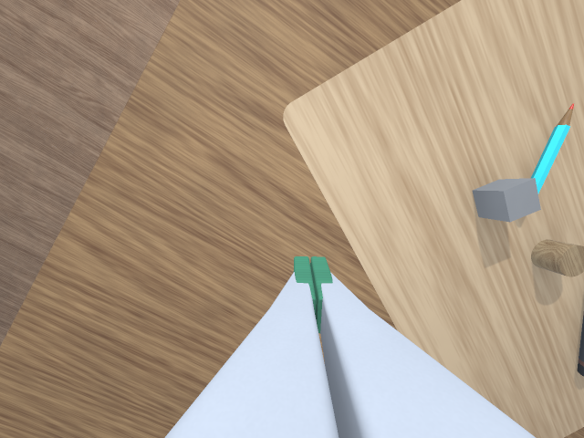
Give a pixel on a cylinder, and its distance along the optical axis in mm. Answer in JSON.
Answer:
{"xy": [558, 257], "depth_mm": 194}

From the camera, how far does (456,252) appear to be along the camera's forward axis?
209mm

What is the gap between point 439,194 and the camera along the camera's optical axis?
19.8 cm

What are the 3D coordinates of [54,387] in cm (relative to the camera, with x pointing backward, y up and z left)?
(-20.4, -16.5, 23.3)

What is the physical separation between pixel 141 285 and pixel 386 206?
241mm

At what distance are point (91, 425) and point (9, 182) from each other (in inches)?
48.53

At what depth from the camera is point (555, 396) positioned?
0.246m

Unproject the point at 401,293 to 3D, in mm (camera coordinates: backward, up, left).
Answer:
(-212, -76, -111)

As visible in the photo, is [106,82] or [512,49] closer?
[512,49]

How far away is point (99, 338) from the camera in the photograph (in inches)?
7.84

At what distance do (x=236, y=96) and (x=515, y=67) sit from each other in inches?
9.71

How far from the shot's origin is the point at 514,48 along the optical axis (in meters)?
0.182

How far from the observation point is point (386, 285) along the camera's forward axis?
0.210 metres

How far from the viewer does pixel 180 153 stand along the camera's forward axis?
0.178 m

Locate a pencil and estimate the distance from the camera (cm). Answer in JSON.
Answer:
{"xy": [552, 149], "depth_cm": 19.1}

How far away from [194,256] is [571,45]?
1.274 feet

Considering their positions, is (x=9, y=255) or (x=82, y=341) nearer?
(x=82, y=341)

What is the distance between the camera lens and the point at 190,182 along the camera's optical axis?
18.2 cm

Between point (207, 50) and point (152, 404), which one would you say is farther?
point (152, 404)

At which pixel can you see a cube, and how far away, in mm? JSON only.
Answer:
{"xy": [507, 199], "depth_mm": 173}
